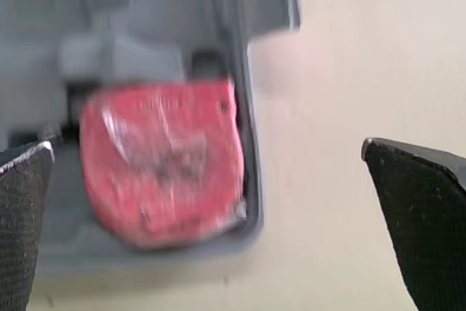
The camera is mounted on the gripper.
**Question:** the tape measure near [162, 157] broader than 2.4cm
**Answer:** Yes.

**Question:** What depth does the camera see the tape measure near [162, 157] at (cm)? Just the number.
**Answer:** 16.1

